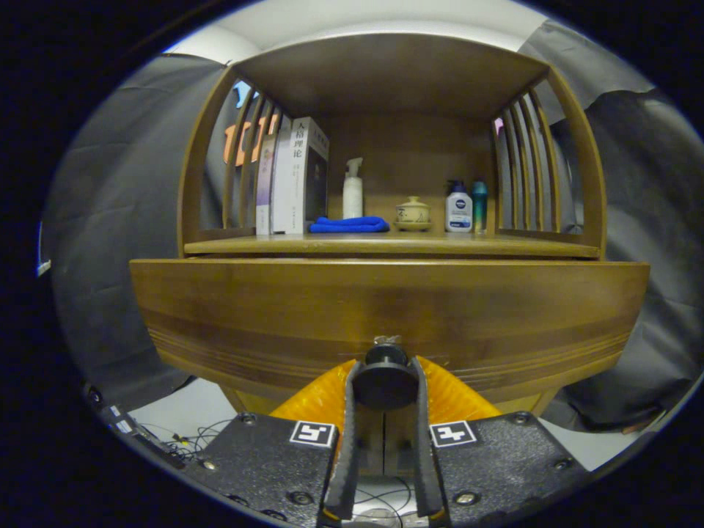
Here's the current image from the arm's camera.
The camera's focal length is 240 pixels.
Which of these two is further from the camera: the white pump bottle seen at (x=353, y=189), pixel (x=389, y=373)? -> Probably the white pump bottle seen at (x=353, y=189).
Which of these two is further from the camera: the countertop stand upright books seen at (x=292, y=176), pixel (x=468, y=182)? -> Probably pixel (x=468, y=182).
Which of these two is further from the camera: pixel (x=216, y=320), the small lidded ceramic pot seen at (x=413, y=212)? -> Probably the small lidded ceramic pot seen at (x=413, y=212).
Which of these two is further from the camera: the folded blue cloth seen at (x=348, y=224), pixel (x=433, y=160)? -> Probably pixel (x=433, y=160).
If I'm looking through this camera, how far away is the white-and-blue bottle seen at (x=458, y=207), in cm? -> I'd estimate 47.6 cm.
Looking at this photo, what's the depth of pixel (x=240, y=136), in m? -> Approximately 0.329 m.
